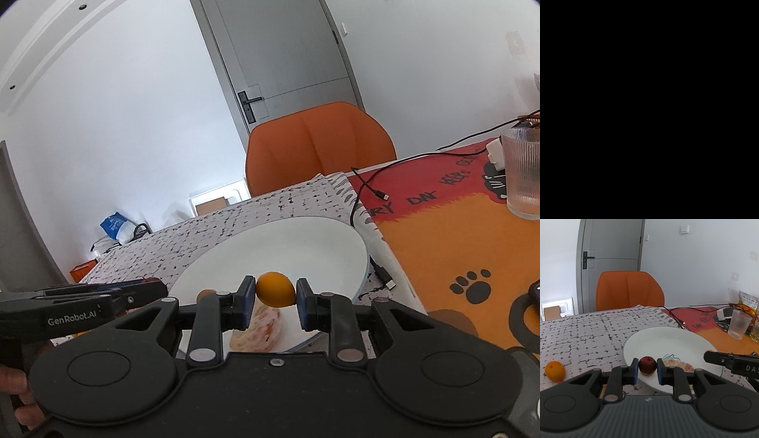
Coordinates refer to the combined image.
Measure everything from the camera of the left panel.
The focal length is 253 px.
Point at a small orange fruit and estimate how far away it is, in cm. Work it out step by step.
Position in the image: (275, 289)
Edges: (276, 272), (276, 308)
Size in the image = 308 - 272 = 36 px
True size ≈ 1.9 cm
Depth = focal length · true size / size in the image = 253 · 1.9 / 36 = 13.4 cm
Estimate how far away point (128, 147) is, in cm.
166.8
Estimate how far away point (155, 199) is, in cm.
185.1
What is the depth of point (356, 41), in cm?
115.7
